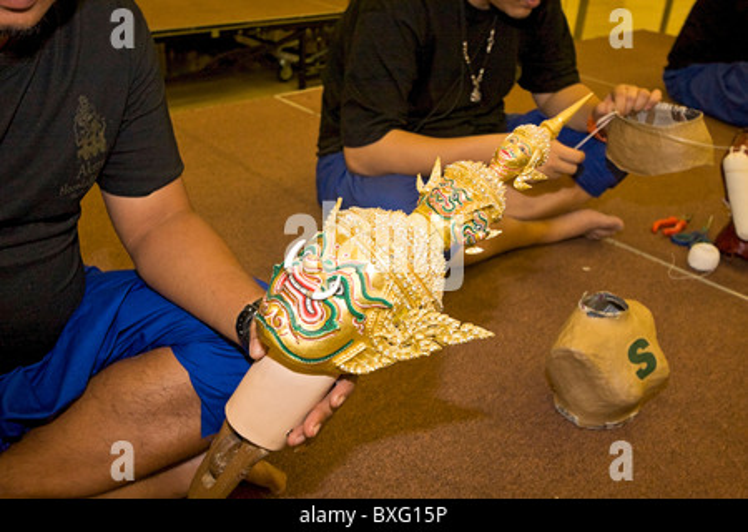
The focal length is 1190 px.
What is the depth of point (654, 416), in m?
1.92
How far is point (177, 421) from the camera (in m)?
1.51
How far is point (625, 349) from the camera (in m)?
1.83
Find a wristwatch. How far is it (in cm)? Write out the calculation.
Location: (246, 323)
Opposite edges: (241, 346), (260, 298)
Apparent span = √((260 - 241)² + (346 - 298)²) = 52 px
True span ≈ 6.5 cm
Distance = focal length × true span / apparent span = 1190 × 6.5 / 52 = 148.8 cm
